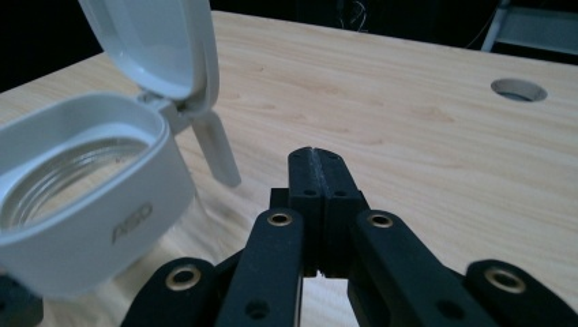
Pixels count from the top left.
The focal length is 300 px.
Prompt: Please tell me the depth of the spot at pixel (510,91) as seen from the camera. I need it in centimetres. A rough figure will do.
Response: 32 cm

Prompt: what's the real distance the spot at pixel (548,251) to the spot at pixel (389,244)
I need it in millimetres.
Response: 186 mm

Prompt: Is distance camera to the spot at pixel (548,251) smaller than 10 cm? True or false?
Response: False

